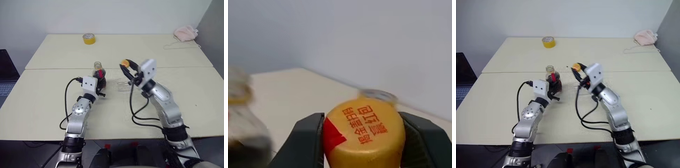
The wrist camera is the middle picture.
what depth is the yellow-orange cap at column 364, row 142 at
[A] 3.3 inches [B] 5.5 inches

A

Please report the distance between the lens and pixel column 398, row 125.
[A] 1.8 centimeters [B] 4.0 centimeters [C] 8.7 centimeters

C

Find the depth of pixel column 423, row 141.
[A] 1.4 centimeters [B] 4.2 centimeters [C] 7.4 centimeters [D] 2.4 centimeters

C

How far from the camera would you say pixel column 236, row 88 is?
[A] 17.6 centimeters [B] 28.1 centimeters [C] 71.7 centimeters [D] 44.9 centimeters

A

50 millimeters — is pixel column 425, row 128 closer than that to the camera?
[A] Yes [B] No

B

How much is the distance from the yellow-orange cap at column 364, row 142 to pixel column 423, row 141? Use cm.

1.7 centimeters

